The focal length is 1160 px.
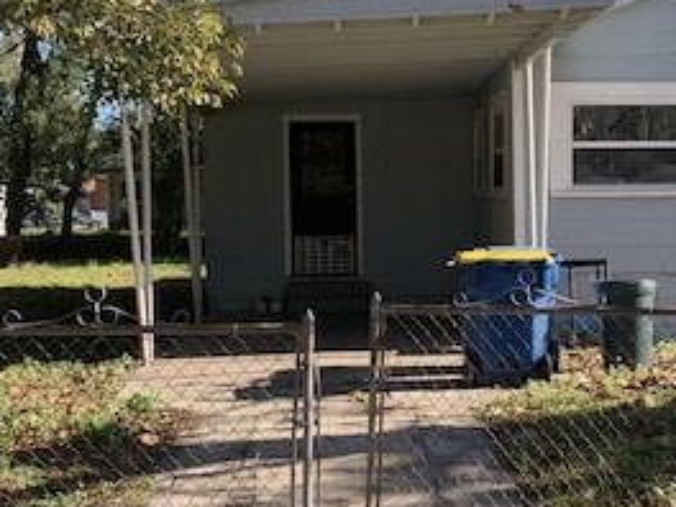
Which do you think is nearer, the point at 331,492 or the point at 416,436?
the point at 331,492

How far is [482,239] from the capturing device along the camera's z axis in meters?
13.6

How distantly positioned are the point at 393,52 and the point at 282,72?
5.34 ft

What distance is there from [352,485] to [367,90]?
27.6 ft

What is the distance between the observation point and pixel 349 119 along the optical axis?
14614mm

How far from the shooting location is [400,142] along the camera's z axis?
14.7 metres

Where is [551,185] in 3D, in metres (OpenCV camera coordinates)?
(2.07, -0.66, 11.11)

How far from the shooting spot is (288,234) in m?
14.6

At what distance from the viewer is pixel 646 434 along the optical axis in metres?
6.58

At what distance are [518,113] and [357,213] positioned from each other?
15.1 ft

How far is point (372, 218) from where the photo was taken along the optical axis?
47.9ft

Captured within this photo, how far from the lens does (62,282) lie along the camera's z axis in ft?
68.1

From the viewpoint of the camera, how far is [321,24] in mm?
9070

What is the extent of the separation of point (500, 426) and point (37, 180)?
101ft

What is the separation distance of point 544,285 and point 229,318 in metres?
5.61

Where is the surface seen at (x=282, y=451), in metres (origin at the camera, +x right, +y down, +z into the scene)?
(-0.32, 1.18, 7.00)

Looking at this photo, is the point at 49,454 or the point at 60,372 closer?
the point at 49,454

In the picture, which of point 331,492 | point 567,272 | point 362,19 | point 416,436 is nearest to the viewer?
point 331,492

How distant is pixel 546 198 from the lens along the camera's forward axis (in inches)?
423

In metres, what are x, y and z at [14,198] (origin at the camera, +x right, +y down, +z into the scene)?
(-8.17, -1.39, 30.82)

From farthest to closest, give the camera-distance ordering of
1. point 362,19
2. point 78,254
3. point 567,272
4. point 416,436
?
point 78,254
point 567,272
point 362,19
point 416,436

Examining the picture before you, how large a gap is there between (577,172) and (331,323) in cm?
330

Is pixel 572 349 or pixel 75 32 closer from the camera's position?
pixel 75 32
